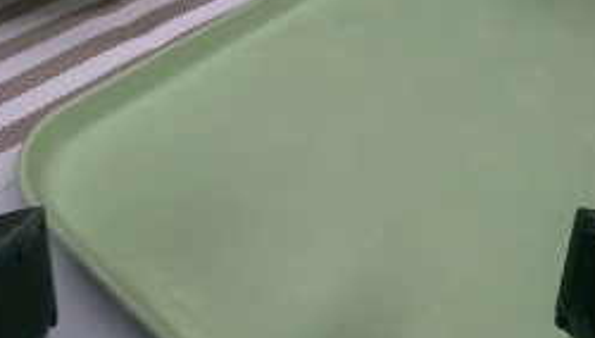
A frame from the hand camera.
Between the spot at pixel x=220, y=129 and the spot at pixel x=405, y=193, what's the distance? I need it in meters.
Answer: roughly 0.078 meters
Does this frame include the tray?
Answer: yes
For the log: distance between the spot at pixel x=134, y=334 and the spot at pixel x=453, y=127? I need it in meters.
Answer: It's about 0.161 meters.
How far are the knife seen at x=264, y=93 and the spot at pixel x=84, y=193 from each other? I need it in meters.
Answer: This photo doesn't show any knife.
